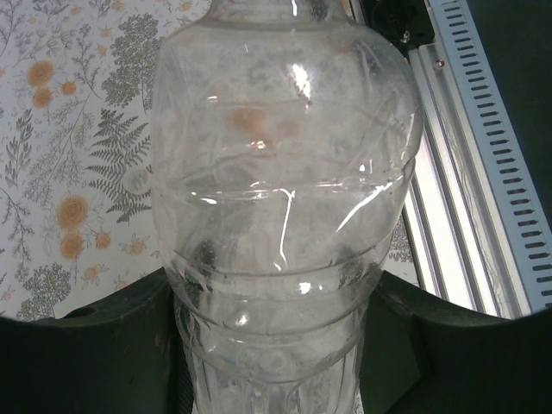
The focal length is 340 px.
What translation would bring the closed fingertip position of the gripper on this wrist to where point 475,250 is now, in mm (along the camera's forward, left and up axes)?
(182, -199, -24)

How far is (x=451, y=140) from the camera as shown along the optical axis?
36.2 cm

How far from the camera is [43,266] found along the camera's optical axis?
0.39 metres

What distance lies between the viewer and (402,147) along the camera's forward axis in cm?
36.1

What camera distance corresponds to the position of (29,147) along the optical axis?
0.43 meters

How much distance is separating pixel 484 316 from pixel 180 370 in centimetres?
9.0

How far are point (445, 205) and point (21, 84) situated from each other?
0.56 metres

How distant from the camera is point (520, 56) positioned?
37.4 cm

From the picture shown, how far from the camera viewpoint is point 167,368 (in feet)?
0.32

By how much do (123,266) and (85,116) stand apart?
8.19 inches

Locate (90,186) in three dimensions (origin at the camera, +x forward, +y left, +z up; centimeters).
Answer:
(40.5, 22.0, 2.5)

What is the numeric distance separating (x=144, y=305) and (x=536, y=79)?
45.6 cm

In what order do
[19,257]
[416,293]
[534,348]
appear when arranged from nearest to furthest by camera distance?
1. [534,348]
2. [416,293]
3. [19,257]

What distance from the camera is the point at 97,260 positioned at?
380 millimetres

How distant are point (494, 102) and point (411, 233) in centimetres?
17.5

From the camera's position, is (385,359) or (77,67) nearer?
(385,359)

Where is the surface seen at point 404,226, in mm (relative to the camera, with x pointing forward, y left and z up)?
(345, -135, -19)

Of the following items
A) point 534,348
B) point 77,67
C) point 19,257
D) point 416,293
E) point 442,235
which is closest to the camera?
point 534,348

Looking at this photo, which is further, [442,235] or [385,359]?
[442,235]

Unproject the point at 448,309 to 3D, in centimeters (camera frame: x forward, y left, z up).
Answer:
(7.8, -4.1, -2.4)

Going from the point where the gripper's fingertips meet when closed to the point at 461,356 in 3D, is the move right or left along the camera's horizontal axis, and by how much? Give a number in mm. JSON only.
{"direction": "right", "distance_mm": 28}

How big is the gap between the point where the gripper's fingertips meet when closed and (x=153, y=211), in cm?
26.2

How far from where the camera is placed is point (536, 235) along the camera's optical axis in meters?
0.33

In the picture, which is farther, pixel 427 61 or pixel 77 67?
pixel 77 67

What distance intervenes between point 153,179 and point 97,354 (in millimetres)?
349

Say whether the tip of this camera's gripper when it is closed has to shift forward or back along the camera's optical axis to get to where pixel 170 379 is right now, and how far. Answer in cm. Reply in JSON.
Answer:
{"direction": "back", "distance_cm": 5.0}

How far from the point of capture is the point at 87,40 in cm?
46.5
